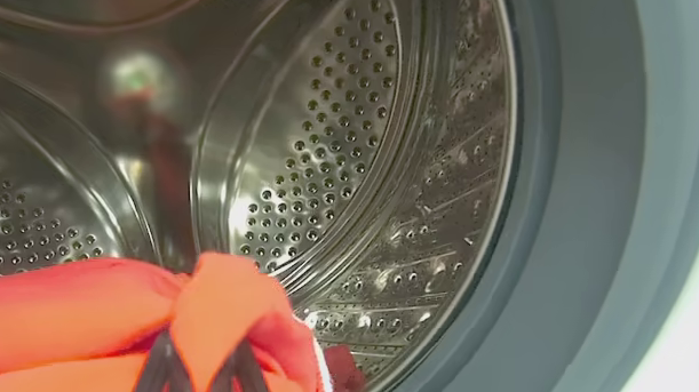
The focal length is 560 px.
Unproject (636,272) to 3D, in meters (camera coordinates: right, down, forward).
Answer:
(0.082, 0.023, 0.186)

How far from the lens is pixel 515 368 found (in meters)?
0.22

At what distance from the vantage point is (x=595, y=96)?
0.18 meters

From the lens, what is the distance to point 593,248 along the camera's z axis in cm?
19.1

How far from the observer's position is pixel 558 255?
204 mm

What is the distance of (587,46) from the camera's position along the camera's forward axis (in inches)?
6.65

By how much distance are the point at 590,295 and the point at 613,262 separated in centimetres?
1.4

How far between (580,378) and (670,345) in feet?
0.10

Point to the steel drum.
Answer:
(109, 81)

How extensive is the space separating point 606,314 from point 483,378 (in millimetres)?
56

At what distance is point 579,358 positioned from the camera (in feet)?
0.65

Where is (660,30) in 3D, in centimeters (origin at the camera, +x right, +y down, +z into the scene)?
(7.0, -3.8, 15.4)

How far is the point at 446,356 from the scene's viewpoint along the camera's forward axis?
0.25 meters

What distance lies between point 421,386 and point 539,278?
0.07 meters

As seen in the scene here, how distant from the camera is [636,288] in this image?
0.19 m
